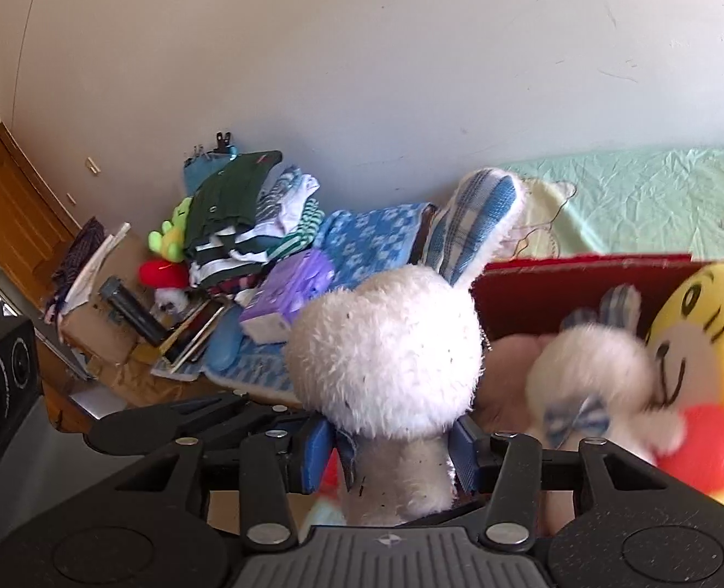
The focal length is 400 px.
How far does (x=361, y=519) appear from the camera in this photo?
12.1 cm

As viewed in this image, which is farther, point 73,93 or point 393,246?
point 73,93

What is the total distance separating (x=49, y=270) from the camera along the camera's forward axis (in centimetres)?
162.9

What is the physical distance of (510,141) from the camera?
24.96 inches

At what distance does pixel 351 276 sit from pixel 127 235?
842 millimetres

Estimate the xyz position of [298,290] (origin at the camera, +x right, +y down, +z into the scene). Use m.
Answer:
(-0.097, -0.006, 0.619)

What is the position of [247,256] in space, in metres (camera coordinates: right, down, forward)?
(-0.212, -0.071, 0.738)

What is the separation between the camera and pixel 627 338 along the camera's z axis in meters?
0.193

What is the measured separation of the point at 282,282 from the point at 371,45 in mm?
432

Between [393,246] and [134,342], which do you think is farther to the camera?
[134,342]

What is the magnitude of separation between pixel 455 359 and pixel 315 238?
719 millimetres

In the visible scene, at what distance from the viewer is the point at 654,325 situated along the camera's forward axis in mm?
211

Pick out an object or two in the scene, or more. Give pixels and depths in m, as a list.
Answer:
- red cardboard box (581, 272): 0.257 m
- blue bow (579, 419): 0.188 m
- red shirt (716, 452): 0.127 m

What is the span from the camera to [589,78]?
0.481 m

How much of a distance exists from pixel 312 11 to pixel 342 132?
0.263m

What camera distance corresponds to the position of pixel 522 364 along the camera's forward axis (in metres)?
0.249

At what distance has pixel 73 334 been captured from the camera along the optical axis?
0.966 m

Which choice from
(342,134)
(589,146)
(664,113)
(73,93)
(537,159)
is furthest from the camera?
(73,93)
